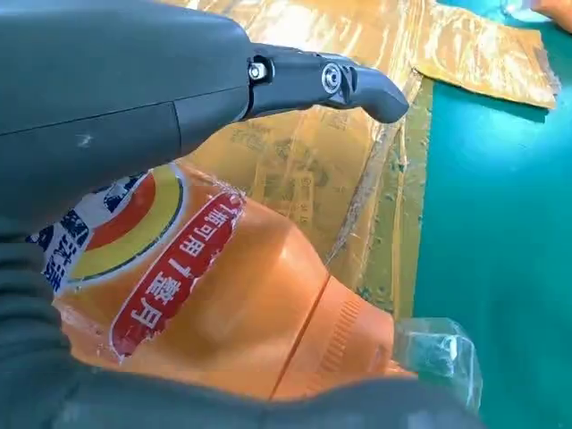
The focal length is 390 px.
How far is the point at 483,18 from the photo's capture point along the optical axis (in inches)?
11.19

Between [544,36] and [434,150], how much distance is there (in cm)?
17.1

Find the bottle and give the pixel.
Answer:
(213, 313)

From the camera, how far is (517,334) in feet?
0.509

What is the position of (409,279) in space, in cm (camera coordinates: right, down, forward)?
(5.3, 2.7, 16.3)

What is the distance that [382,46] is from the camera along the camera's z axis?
25.1cm

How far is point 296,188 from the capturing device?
0.180 meters

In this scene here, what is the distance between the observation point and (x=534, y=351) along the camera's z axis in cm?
15.2

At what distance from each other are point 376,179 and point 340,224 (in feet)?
0.111

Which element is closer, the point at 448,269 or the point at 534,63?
the point at 448,269

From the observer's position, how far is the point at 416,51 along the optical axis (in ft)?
0.831

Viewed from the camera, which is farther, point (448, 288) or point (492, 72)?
point (492, 72)

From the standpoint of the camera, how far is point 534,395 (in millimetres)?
143

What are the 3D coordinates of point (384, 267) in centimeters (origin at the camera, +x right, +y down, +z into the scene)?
(4.2, 2.3, 16.4)

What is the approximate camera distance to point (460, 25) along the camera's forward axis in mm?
277

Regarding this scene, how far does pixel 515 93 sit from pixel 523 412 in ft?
0.634

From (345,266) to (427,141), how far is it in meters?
0.095
